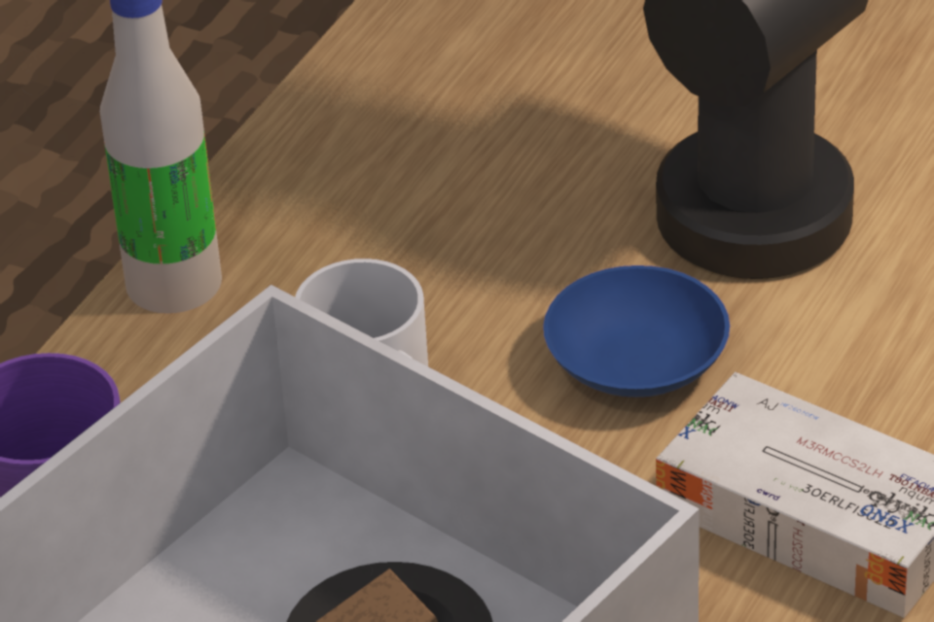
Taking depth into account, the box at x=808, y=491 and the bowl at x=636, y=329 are 0.21 metres apart.
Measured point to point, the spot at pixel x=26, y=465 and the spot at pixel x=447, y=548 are 0.25 metres apart.
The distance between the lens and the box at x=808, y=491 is 1.85 metres.
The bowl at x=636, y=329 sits 2.01 metres from the camera.
